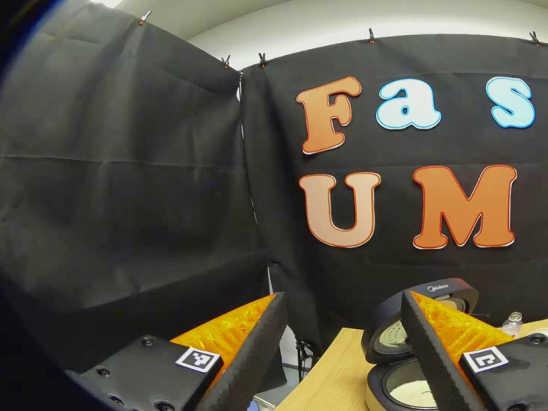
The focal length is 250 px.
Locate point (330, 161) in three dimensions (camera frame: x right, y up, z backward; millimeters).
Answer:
(187, 168, -799)

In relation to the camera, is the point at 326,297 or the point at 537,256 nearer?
the point at 537,256

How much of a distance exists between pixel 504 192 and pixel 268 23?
145.2 cm

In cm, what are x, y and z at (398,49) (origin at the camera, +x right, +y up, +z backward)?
(41.6, 66.7, -64.6)

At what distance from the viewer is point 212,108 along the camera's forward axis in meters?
0.875

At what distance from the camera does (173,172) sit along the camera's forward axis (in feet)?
2.339

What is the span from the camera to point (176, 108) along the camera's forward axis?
733 millimetres

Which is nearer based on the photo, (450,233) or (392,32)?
(450,233)

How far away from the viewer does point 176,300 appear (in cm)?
62.8

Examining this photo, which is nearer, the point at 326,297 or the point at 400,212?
the point at 400,212

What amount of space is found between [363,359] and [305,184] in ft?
2.308

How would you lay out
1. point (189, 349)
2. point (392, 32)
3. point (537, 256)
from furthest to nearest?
point (392, 32)
point (537, 256)
point (189, 349)

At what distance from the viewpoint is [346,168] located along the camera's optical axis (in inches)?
30.26

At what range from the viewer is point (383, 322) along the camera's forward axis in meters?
0.290

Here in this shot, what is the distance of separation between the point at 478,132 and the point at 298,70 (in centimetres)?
74.0

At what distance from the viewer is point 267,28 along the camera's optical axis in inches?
39.57

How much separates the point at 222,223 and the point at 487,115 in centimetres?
98.4

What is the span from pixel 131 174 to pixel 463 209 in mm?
957

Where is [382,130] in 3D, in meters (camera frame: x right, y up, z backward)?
(0.340, 0.278, -0.699)

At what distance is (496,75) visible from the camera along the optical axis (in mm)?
452

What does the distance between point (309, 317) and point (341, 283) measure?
0.309 metres

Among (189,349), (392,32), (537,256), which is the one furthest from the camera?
(392,32)

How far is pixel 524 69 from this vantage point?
37.4 cm
